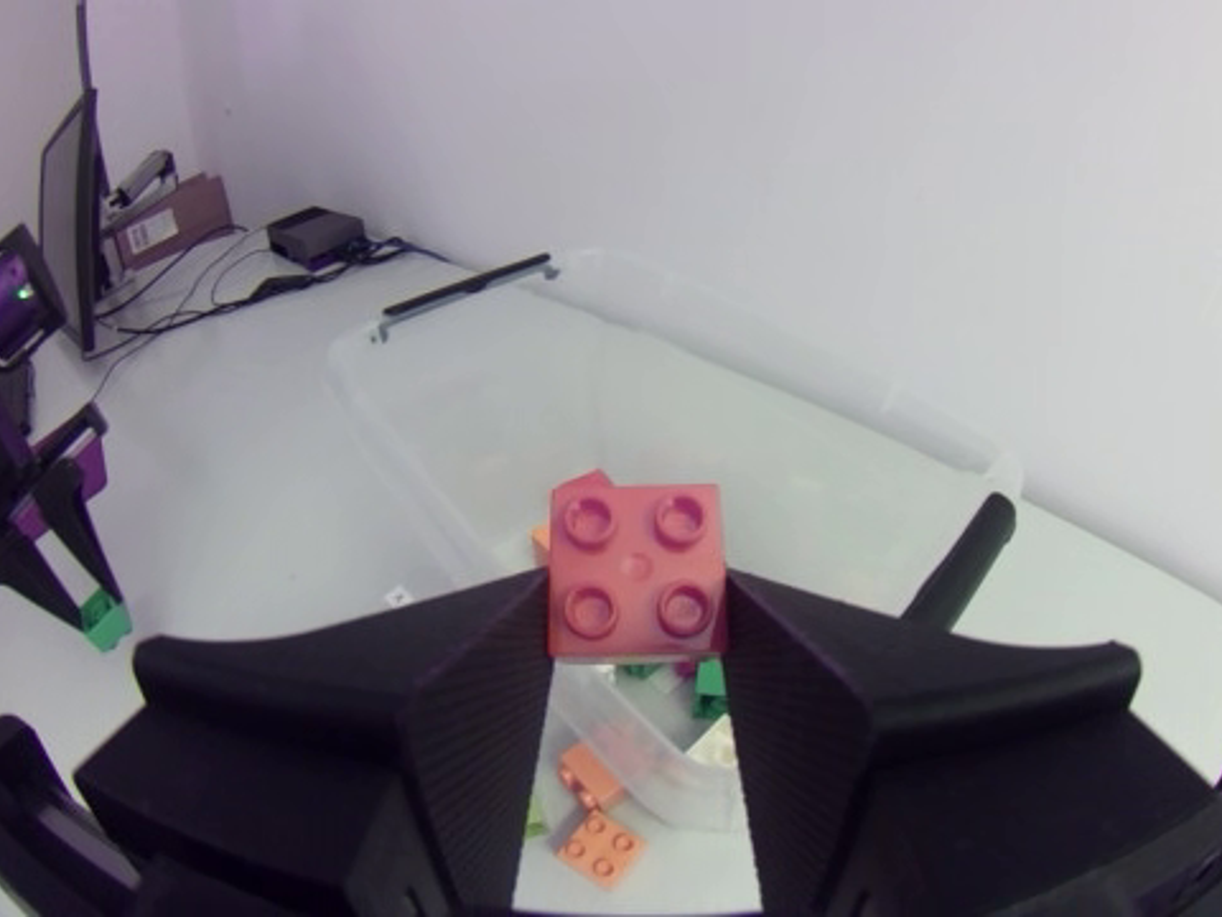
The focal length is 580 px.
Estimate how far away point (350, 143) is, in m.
0.845
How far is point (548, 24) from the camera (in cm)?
49.3
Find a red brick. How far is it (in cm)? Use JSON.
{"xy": [635, 571], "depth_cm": 9.4}
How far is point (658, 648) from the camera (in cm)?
8.9
